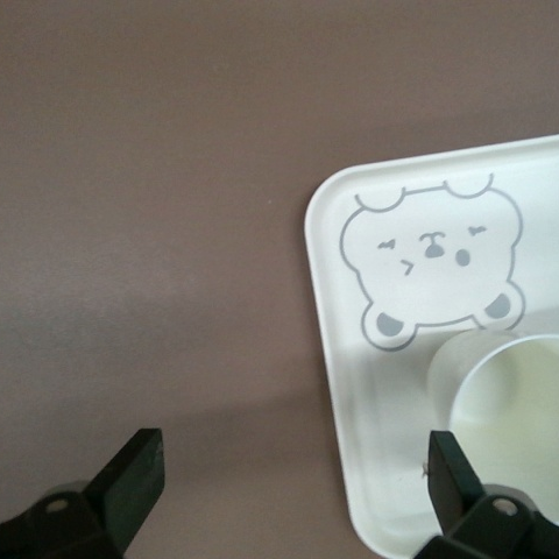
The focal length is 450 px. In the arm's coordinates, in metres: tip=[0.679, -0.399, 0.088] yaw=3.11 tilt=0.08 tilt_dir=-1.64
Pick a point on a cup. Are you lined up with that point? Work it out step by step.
Cup: pixel (542, 410)
Spot straight below the gripper: (306, 392)
Error right in the image ≈ 0.130 m
Error up in the image ≈ -0.010 m
Image right, in the arm's axes = (cos(yaw), sin(yaw)) = (cos(3.11), sin(3.11)) = (-1.000, 0.032)
Image up, in the arm's axes = (-sin(yaw), cos(yaw)) = (-0.032, -1.000)
Move = error right × image right + error up × image up = 0.130 × (-1.000, 0.032) + (-0.010) × (-0.032, -1.000) = (-0.130, 0.014) m
Goal = tip + move = (0.679, -0.399) + (-0.130, 0.014) = (0.549, -0.385) m
Length of the move = √((-0.130)² + 0.014²) = 0.131 m
Lined up (within 0.02 m)? 0.131 ≥ 0.02, so no
